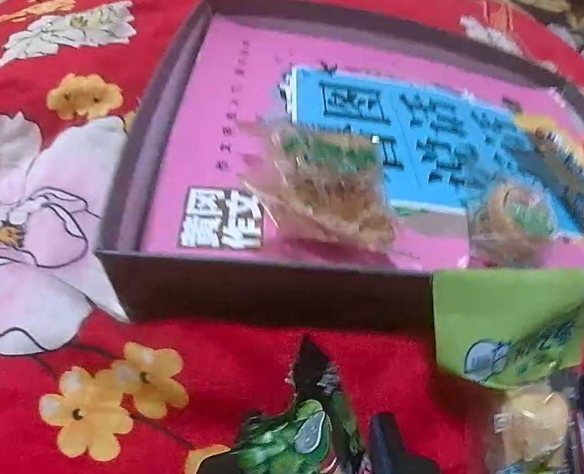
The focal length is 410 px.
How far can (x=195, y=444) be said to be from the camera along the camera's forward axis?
0.338 ft

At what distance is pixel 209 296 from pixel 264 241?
0.125 feet

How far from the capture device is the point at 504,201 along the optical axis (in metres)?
0.152

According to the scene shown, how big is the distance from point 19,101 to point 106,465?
0.191 metres

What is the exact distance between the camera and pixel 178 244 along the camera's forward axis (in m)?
0.144

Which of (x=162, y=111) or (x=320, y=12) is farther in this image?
(x=320, y=12)

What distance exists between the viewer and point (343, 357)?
0.122m

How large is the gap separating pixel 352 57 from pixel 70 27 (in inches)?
7.66

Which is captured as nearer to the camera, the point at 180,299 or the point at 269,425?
the point at 269,425

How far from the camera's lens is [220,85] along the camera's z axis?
21.2cm

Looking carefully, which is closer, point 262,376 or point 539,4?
point 262,376

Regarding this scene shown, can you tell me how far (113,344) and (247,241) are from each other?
6.2cm

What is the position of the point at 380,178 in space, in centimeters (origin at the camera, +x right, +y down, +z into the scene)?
(3.2, -2.2, 14.5)

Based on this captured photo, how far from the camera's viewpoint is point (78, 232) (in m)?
0.145

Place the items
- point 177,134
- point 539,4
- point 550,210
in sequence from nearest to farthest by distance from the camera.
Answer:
point 550,210, point 177,134, point 539,4

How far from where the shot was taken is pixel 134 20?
0.254 m

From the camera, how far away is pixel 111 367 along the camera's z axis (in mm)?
105

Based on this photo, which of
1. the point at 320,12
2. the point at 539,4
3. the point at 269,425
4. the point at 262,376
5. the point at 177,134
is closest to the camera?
the point at 269,425

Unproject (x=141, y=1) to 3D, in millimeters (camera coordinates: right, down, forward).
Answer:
(-127, -203, 284)

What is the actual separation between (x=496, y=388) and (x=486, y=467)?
0.029 meters

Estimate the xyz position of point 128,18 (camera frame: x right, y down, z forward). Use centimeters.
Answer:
(-11.9, -16.5, 25.1)

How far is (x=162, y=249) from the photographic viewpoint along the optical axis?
14.2 cm

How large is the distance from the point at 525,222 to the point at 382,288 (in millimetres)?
77
